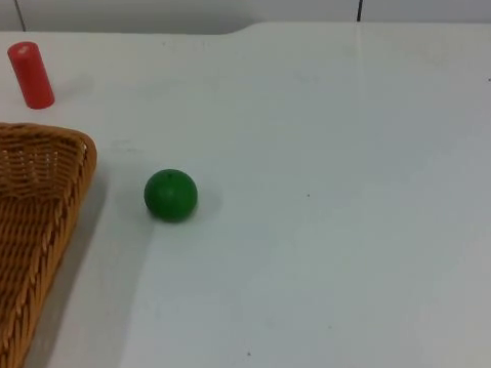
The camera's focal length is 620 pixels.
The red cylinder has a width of 28 millimetres.
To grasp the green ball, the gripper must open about 43 millimetres.
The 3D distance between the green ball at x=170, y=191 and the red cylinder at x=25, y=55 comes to 214 millimetres.
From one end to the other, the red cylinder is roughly 64 millimetres.
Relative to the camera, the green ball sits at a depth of 490 millimetres.
